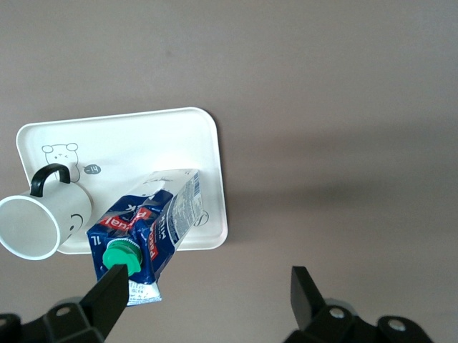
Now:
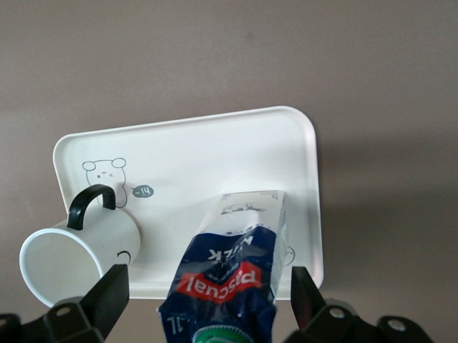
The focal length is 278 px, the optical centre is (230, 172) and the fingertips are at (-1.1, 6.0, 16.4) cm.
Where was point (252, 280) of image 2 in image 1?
[142, 216]
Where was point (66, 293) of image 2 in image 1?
[31, 245]
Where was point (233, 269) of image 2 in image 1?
[136, 212]
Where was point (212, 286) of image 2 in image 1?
[123, 223]
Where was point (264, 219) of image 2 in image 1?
[168, 185]
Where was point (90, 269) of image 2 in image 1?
[49, 226]
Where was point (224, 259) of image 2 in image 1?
[136, 210]
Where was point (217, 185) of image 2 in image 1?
[150, 164]
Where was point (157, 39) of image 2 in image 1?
[99, 52]
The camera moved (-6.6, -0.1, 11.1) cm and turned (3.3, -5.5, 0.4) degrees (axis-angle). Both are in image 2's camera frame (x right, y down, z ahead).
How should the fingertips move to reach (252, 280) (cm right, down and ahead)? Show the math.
Match in image 1: (142, 216)
Lens distortion: small
With the camera's turn undone = (142, 216) rotated by (-3.3, 5.5, -0.4) degrees = (170, 232)
Disparity in x = 170 - 252 = -82 px
Pixels from centre = 170 - 230 = -60 px
Depth = (focal length · move right - pixels from centre · move ahead) / disparity = (278 · (-6.6) - (-60) · 11.1) / (-82) = (-1834.8 - (-666)) / (-82) = -1168.8 / (-82) = 14.3 cm
Right of the camera = (x - centre x) · depth / focal length = (252 - 230) · 14.3 / 278 = 1.1 cm
Down from the camera = (y - centre y) · depth / focal length = (280 - 172) · 14.3 / 278 = 5.6 cm
From the fingertips = (right, down, depth) - fingertips = (1.1, 5.6, 14.3) - (-1.1, 6.0, 16.4) = (2.2, -0.4, -2.1) cm
Between the fingers? maybe
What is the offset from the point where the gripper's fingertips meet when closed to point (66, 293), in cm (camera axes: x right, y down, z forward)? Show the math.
Match in image 1: (31, 245)
Lens distortion: small
With the camera's turn undone = (31, 245) rotated by (-3.3, 5.5, -0.4) degrees = (67, 259)
Disparity in y = 259 - 293 = -34 px
Pixels from centre = 259 - 172 = 87 px
Depth = (focal length · move down - pixels from centre · move ahead) / disparity = (278 · (-0.1) - 87 · 11.1) / (-34) = (-27.8 - 965.7) / (-34) = -993.5 / (-34) = 29.2 cm
Right of the camera ≈ -17.5 cm
Down from the camera ≈ 12.9 cm
From the fingertips = (right, down, depth) - fingertips = (-17.5, 12.9, 29.2) - (-1.1, 6.0, 16.4) = (-16.4, 6.9, 12.8) cm
Between the fingers? no
